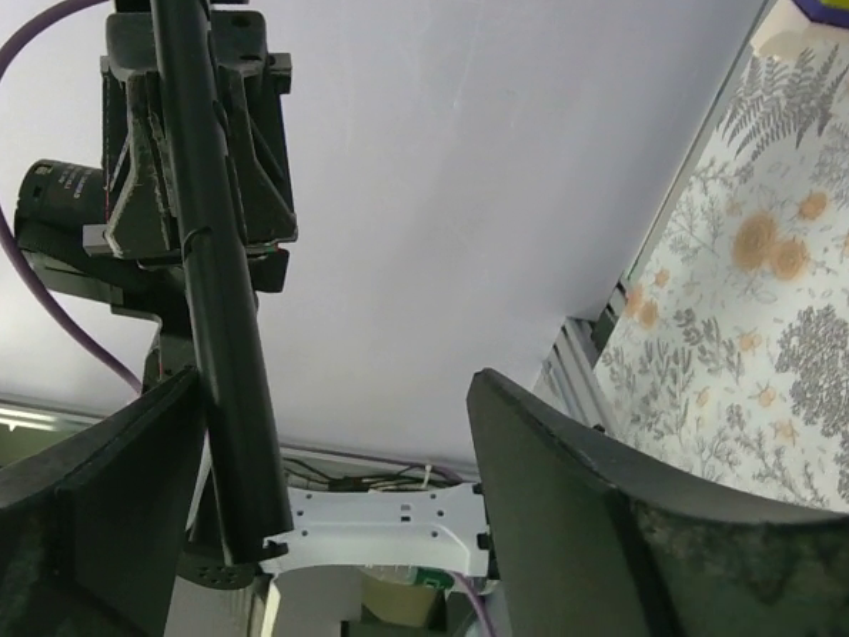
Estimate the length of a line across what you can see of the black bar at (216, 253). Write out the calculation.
Actual span ≈ 1.3 cm
Opposite edges: (183, 259), (243, 250)
Span in the image = √((243 − 183)² + (259 − 250)²) = 61 px
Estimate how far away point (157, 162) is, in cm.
16.8
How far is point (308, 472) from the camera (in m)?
0.904
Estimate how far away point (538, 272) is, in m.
0.748
